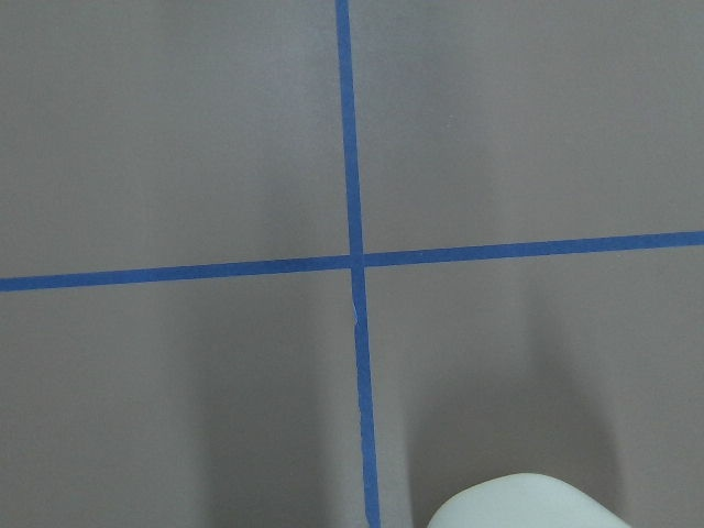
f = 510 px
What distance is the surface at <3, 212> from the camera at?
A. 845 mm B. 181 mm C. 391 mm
C. 391 mm
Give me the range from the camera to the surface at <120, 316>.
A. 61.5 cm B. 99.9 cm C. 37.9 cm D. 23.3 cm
C. 37.9 cm
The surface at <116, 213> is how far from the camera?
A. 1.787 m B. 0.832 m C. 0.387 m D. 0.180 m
C. 0.387 m
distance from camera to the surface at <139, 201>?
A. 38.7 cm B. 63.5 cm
A. 38.7 cm
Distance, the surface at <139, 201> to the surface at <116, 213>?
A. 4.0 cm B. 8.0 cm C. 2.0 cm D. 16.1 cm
C. 2.0 cm
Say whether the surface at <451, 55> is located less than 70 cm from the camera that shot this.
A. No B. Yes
B. Yes
